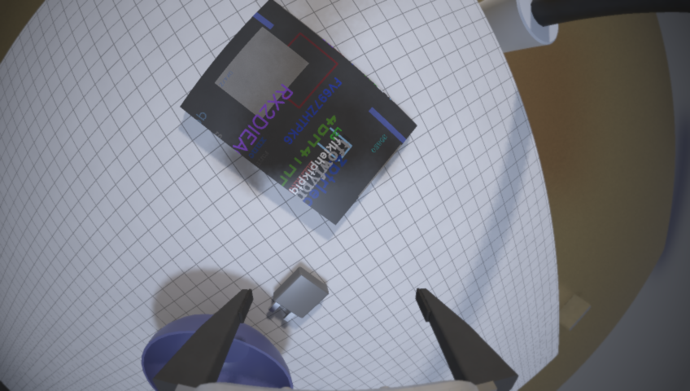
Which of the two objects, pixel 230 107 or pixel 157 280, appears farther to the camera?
pixel 157 280

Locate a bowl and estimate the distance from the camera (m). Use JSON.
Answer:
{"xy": [236, 362], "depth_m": 0.309}

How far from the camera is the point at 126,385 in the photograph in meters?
0.291

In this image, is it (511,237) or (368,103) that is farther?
(511,237)

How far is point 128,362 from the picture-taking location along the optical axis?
28.1 cm

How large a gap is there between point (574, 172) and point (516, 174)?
1.627 meters

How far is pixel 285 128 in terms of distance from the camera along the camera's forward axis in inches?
9.56

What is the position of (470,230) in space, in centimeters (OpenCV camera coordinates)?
(16.0, 4.5, 33.3)

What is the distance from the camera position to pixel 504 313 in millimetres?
403

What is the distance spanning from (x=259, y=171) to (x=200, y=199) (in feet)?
0.221

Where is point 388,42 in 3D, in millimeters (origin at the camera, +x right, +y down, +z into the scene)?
(43, -152, 252)

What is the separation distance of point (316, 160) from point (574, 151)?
1.830 meters

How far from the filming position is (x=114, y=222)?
0.236 m

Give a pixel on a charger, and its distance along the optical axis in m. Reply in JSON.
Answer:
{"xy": [299, 294], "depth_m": 0.285}

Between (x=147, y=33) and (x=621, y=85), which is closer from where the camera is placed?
(x=147, y=33)

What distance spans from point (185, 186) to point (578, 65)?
202.6 centimetres

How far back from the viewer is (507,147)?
12.35 inches

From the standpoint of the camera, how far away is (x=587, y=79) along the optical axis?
1.235 metres

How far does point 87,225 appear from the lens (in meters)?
0.227

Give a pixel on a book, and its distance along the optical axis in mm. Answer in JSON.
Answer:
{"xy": [299, 112], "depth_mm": 242}
